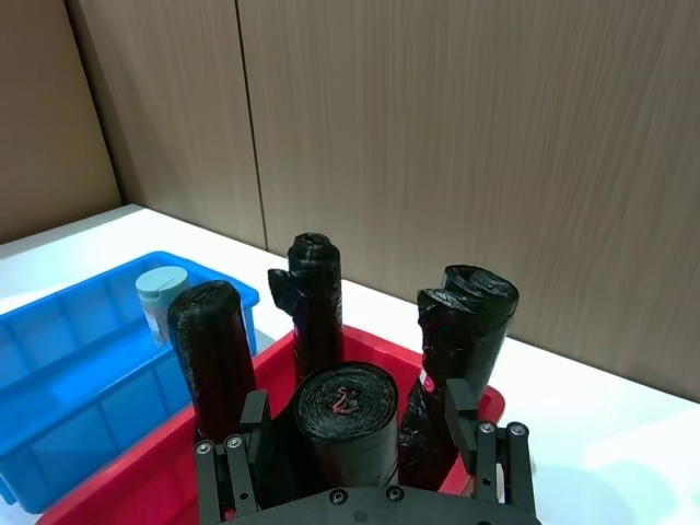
What's the distance from my viewpoint to the spot at x=235, y=164? Round it. Answer in a sentence.
=> From the viewpoint of this photo, the spot at x=235, y=164 is 63cm away.
What's the range from the camera to the spot at x=468, y=345? Round it. Answer in a sentence.
=> The spot at x=468, y=345 lies at roughly 25cm from the camera.
What's the distance from my viewpoint to the spot at x=286, y=363? Round it. Answer in a sentence.
=> Seen from the camera, the spot at x=286, y=363 lies at a depth of 36cm.
How distant is the spot at x=481, y=222 from the spot at x=304, y=302? Round it. Answer in a sentence.
=> The Euclidean distance from the spot at x=304, y=302 to the spot at x=481, y=222 measures 22cm.
